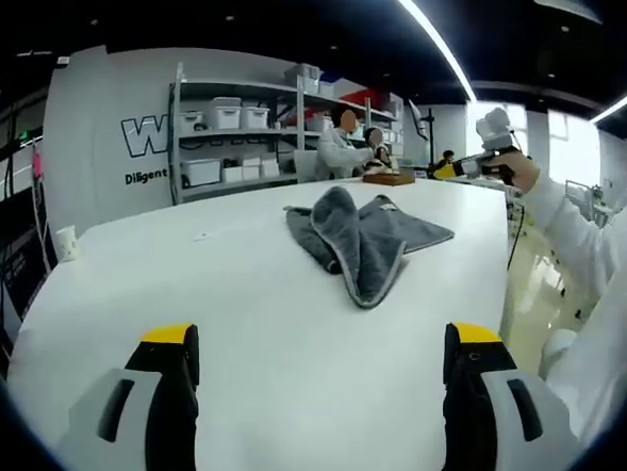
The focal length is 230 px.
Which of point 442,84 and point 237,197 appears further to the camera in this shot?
point 442,84

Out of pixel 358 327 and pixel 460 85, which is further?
pixel 460 85

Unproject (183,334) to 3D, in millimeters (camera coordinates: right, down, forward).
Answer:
(-62, 48, 88)

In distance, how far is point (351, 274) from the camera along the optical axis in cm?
27.5

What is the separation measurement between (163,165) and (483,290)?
2839 millimetres

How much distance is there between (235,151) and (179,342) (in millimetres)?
3028

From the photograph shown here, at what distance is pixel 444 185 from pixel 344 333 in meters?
1.525

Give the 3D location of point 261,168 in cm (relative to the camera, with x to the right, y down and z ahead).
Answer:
(-65.4, -82.6, 267.6)

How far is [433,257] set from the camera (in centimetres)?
37.2

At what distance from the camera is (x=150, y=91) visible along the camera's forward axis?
1674mm

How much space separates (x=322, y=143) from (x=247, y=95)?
64.99 inches

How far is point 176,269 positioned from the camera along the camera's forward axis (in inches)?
13.81

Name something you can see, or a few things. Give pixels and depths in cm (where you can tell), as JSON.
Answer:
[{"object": "paper cup", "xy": [65, 242]}, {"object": "white sleeve", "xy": [591, 261]}, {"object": "white table", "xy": [241, 325], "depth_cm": 22.9}, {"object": "grey towel", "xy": [362, 240], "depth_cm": 35.5}]

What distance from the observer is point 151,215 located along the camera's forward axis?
776 millimetres

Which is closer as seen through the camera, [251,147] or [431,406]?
[431,406]

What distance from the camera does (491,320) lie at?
0.633ft

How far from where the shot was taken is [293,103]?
305.3cm

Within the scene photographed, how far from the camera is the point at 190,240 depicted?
1.605 ft
